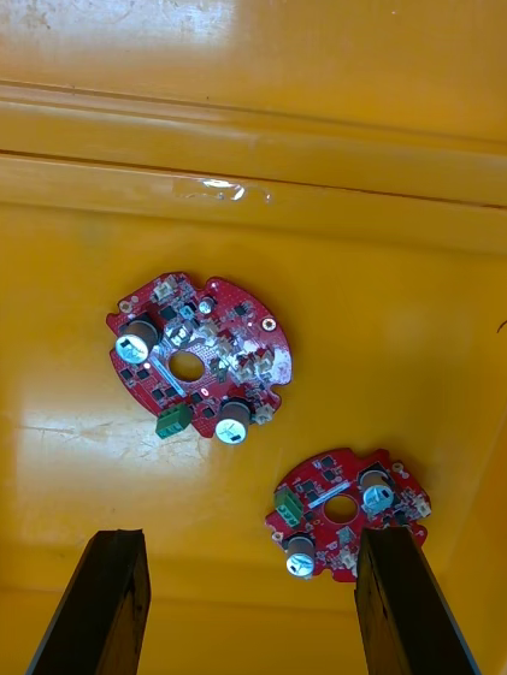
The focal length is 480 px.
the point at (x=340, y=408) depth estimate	25.7 centimeters.
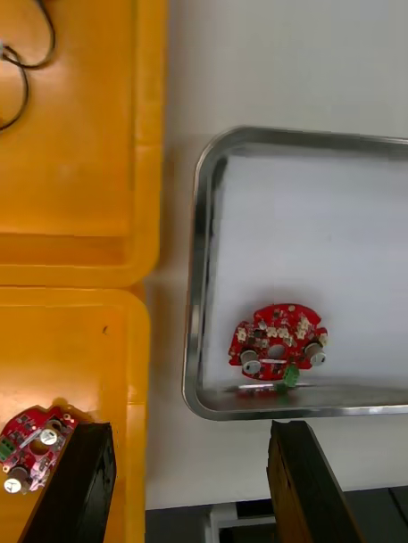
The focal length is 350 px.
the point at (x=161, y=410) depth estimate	35.1 centimeters.
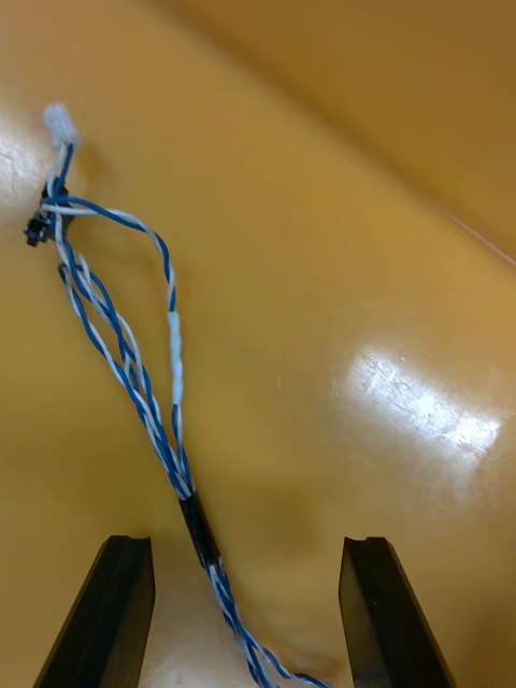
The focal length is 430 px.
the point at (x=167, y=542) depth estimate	11.1 centimeters.
